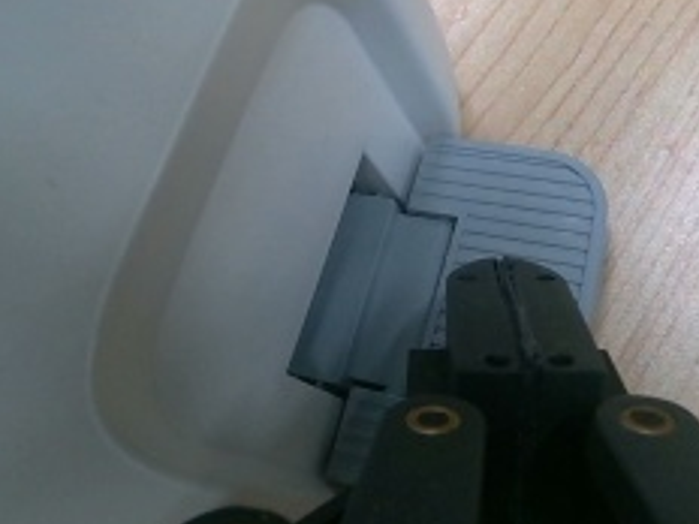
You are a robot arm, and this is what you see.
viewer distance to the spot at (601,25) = 14.2 centimetres
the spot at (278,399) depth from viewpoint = 10.0 centimetres
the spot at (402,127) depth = 12.3 centimetres
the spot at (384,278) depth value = 11.9 centimetres
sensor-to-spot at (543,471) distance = 7.4 centimetres
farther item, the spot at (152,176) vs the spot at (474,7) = the spot at (474,7)
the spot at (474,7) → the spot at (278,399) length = 11.0 centimetres
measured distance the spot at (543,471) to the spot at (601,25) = 10.9 centimetres
